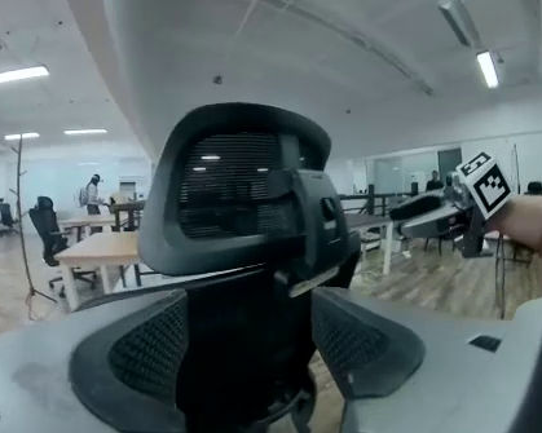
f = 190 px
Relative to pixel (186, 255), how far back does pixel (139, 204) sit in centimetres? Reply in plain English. 167.2 cm behind.
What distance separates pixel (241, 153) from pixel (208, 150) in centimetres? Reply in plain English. Somewhere around 4.0 cm.
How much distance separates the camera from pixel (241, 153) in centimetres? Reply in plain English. 22.6 cm from the camera.
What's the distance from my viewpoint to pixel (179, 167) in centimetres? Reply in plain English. Around 19.9 cm.
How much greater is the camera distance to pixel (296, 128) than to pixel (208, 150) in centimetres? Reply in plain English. That's about 4.5 cm.
